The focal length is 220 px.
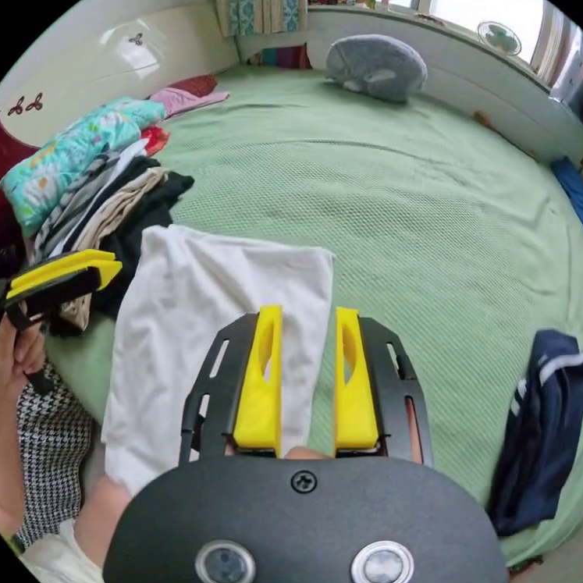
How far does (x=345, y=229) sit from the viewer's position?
31.0 cm

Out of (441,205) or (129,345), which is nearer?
(129,345)

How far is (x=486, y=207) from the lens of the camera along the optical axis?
0.320 m

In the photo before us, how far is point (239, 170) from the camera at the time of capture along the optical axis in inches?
15.54

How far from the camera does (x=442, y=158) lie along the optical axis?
0.428 meters

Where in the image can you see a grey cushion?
(377, 66)

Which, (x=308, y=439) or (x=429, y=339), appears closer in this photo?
(x=308, y=439)

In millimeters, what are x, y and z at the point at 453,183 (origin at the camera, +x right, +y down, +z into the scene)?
(346, -249, 367)

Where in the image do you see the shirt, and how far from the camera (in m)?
[193,303], 0.269 m

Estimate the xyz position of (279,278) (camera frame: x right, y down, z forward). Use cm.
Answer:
(-1.5, -1.7, 27.6)

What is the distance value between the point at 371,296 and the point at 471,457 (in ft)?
0.802

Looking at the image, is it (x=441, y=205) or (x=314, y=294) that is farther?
(x=441, y=205)

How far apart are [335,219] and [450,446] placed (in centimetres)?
34.2

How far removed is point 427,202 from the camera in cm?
32.4

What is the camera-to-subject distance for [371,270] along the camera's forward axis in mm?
273

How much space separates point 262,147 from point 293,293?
0.365 metres

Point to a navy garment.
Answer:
(544, 413)

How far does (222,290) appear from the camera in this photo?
0.899 feet

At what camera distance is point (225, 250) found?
0.293 metres

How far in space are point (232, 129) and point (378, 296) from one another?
22.94 inches
